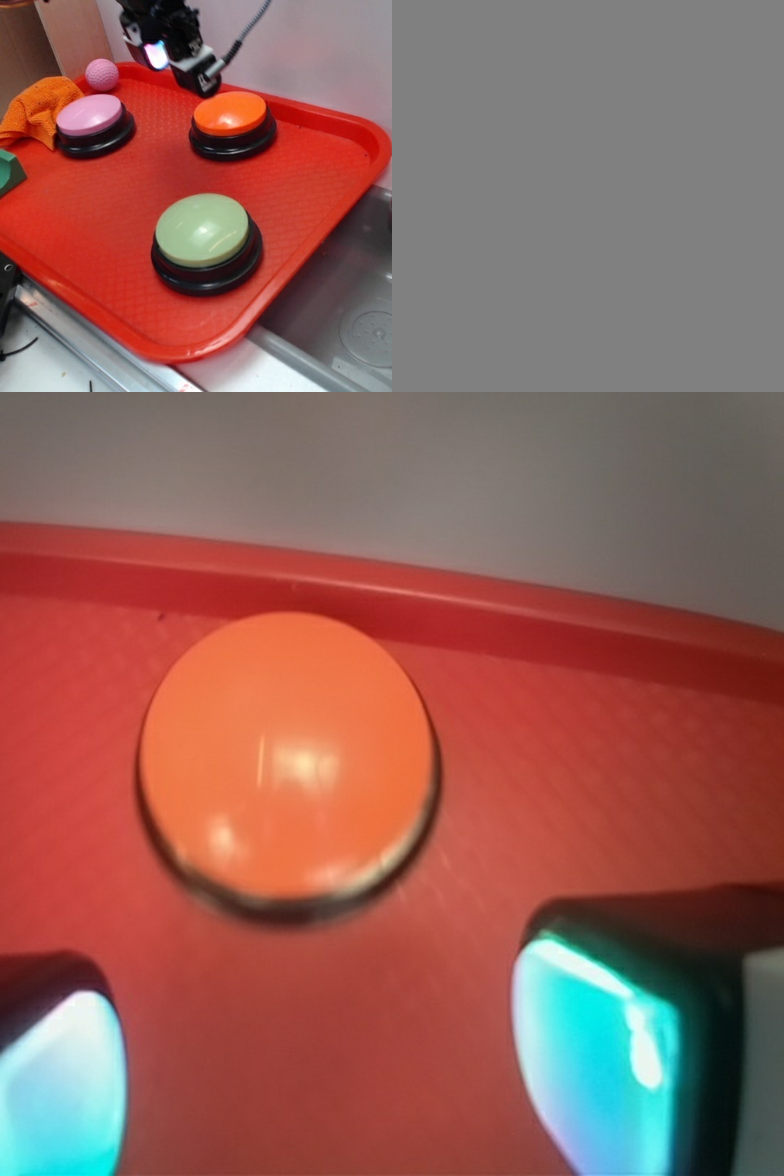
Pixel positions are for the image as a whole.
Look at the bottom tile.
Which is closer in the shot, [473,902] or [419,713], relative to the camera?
[419,713]

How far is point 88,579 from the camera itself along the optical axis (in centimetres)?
15.8

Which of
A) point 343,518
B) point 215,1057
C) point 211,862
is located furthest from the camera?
point 343,518

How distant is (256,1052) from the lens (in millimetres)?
142

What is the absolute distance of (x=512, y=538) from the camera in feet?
0.542

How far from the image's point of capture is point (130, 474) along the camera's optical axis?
149 mm

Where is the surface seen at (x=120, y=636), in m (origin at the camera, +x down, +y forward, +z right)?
(-0.048, 0.162, -0.086)

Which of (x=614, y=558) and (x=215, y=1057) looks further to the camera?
(x=614, y=558)

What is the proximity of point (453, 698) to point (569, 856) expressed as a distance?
2.34 inches

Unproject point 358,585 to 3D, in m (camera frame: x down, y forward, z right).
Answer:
(-0.060, 0.164, -0.010)

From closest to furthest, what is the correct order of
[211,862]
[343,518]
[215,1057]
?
[211,862] < [215,1057] < [343,518]

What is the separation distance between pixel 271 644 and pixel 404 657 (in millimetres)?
54

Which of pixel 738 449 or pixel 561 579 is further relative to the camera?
pixel 561 579

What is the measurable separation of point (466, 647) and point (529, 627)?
0.79 inches

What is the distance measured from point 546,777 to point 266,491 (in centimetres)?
12.0

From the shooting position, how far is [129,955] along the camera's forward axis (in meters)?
0.142

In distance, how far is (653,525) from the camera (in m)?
0.158

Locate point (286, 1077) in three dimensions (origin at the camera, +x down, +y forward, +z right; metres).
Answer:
(0.080, 0.142, -0.028)

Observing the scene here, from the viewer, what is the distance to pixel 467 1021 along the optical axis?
5.97 inches

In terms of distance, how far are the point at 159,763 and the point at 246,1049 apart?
0.268ft

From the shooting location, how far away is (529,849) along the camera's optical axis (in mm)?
165

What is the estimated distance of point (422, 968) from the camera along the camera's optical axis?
0.502 feet

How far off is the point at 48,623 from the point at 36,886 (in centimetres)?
8.4
